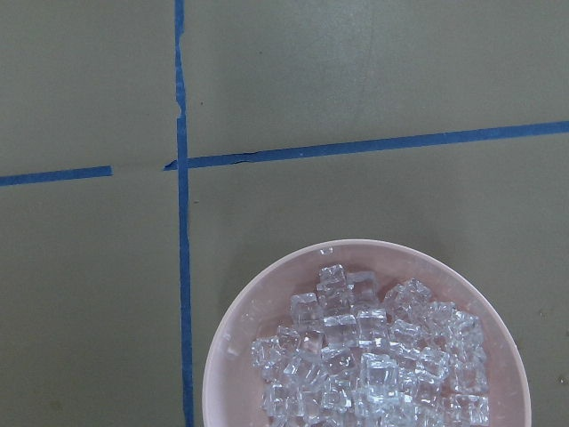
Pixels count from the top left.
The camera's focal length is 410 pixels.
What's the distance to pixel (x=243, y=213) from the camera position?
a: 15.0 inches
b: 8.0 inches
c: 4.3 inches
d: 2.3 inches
a
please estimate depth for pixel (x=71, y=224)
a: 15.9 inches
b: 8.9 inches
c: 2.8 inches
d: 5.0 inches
a
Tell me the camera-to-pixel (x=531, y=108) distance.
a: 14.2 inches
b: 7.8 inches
a
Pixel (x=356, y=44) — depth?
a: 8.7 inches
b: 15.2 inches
b
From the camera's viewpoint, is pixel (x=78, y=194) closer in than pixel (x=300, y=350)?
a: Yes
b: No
b
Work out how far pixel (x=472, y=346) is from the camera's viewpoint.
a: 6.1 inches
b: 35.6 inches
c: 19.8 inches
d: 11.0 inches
d
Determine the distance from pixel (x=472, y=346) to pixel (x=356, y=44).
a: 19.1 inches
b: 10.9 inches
b
